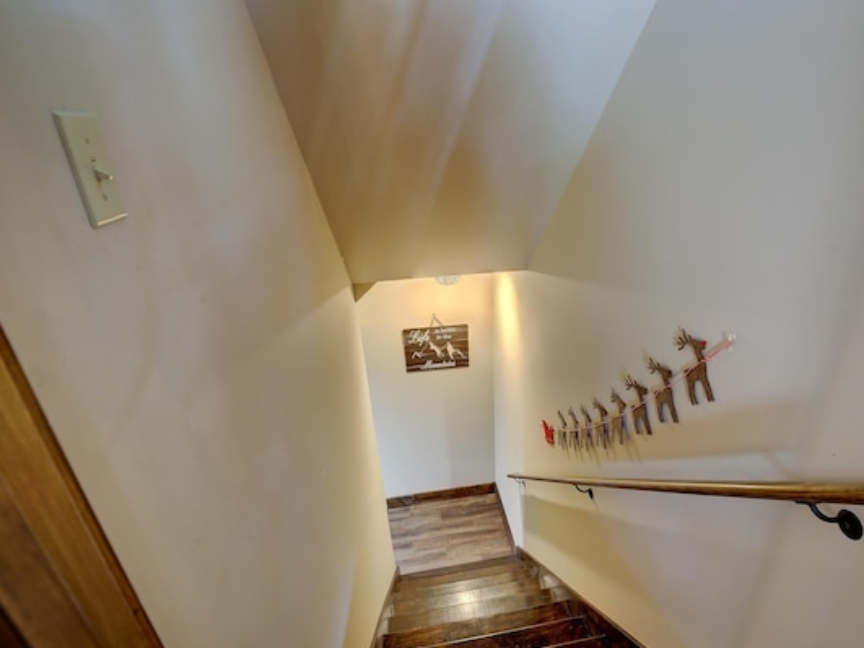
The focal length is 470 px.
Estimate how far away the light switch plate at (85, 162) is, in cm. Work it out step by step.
Edge pixels: (71, 111), (110, 224)
Real size ≈ 14.7 cm
Size in the image = √((110 - 71)² + (224 - 111)²) = 120 px
Depth = focal length × real size / size in the image = 470 × 14.7 / 120 = 57.6 cm
